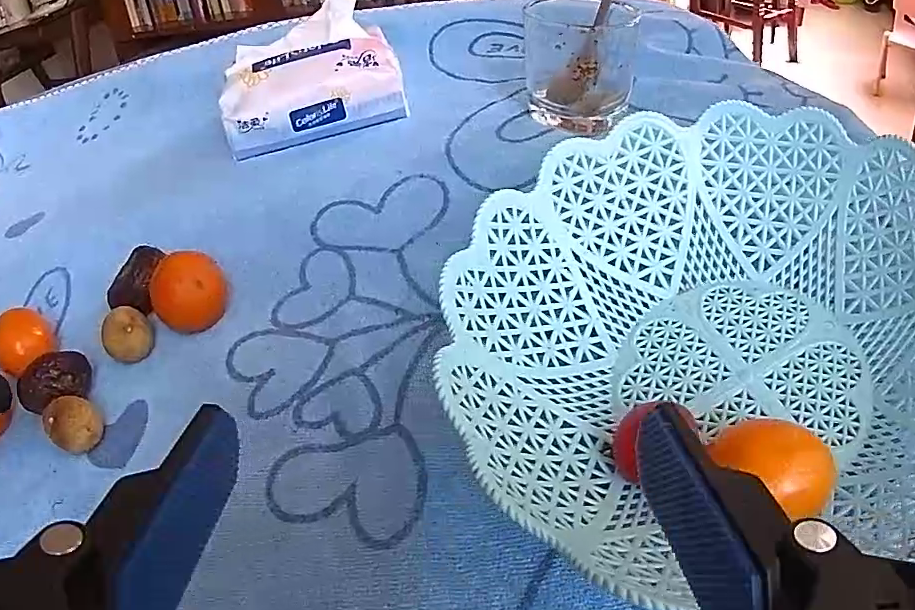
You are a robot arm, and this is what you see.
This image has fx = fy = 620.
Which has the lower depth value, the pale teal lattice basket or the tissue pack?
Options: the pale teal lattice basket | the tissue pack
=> the pale teal lattice basket
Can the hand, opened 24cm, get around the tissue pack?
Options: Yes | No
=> Yes
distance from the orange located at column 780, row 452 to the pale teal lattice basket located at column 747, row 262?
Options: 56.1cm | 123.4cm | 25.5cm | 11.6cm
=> 11.6cm
